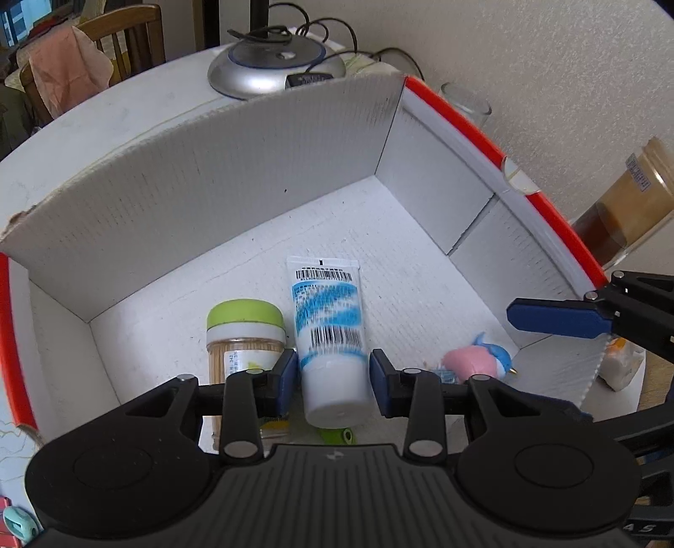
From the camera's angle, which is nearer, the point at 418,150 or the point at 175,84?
the point at 418,150

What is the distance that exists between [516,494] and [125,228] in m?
0.201

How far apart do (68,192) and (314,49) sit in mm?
355

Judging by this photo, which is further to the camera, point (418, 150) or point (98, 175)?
point (418, 150)

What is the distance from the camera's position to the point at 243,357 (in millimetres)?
150

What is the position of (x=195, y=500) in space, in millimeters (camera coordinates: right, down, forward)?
(-25, 40, 43)

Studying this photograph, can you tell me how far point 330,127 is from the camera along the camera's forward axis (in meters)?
0.195

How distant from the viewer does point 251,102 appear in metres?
0.145

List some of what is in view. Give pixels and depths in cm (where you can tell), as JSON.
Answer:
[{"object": "green lid", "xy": [244, 333], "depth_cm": 15.5}, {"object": "brown jar", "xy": [628, 215]}, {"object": "white cardboard box", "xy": [211, 181], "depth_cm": 17.1}]

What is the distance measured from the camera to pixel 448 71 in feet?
1.253

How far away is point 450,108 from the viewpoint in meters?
0.172

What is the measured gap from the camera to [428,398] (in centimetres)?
8.2

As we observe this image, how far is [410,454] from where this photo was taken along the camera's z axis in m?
0.059

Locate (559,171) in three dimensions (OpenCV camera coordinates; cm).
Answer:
(32.2, -15.6, 34.5)

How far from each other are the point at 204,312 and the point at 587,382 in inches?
8.99

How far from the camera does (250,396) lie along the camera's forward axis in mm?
84

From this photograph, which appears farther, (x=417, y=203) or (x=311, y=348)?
(x=417, y=203)

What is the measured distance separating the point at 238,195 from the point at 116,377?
15.1 cm
